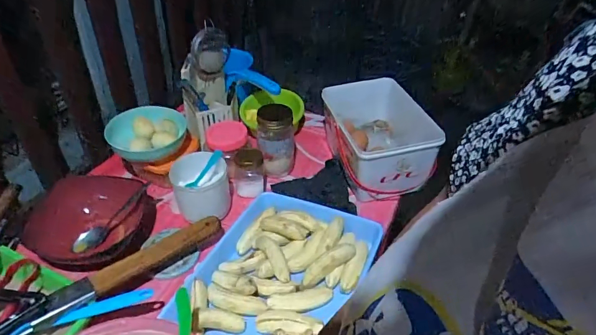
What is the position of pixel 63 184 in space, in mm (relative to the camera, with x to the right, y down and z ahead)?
(-408, 30, 677)

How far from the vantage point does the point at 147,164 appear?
0.74 m

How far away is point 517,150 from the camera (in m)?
0.23

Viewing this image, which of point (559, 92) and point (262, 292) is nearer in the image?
point (559, 92)

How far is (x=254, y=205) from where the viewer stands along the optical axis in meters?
0.70

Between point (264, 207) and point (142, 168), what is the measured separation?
0.25 m

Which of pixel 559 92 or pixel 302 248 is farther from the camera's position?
pixel 302 248

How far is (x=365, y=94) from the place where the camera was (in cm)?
82.7

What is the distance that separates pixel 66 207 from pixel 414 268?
649 mm

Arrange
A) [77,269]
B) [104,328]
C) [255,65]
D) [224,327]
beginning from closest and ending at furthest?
[104,328] → [224,327] → [77,269] → [255,65]

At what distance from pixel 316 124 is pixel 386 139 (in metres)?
0.17

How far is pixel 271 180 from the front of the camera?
817 millimetres

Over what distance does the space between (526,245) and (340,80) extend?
36.66 inches

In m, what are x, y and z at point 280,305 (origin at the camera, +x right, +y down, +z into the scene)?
(-0.025, 0.198, 0.559)

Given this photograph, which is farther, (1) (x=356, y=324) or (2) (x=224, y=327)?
(2) (x=224, y=327)

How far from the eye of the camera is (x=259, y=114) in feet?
2.40

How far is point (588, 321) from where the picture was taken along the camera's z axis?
0.13 meters

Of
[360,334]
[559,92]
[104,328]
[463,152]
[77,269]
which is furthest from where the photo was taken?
[77,269]

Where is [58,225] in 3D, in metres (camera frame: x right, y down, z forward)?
(-0.418, 0.102, 0.681)

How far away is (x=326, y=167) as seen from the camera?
32.32 inches

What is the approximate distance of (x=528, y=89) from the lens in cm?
27.3

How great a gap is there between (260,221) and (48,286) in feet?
1.11

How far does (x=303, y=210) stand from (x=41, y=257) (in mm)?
419
